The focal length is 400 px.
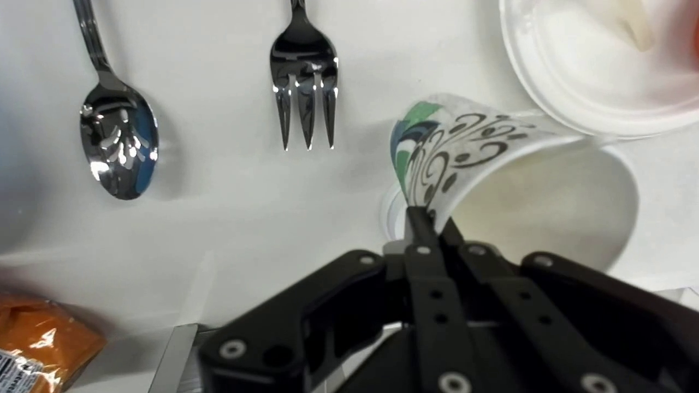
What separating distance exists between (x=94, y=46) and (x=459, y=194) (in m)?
0.227

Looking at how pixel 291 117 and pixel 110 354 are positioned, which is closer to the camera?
pixel 291 117

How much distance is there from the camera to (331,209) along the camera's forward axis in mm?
313

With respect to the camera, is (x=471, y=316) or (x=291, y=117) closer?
(x=471, y=316)

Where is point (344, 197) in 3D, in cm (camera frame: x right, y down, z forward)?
(-0.6, -0.1, 30.8)

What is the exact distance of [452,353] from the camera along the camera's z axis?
2.96 inches

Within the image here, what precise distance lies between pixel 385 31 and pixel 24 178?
26.9 centimetres

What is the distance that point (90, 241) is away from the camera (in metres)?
0.311

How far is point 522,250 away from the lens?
0.198 meters

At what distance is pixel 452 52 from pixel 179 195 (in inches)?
8.57

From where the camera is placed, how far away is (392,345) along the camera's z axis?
0.089m

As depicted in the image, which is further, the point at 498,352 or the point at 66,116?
the point at 66,116

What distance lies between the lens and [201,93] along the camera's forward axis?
0.859ft

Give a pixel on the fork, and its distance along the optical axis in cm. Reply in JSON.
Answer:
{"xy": [304, 57], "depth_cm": 24.7}

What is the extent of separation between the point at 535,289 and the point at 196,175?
0.251m

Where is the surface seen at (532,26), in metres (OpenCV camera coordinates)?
(0.109, -0.104, 0.242)

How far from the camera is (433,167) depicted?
16.9 cm

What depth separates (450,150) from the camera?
166 mm
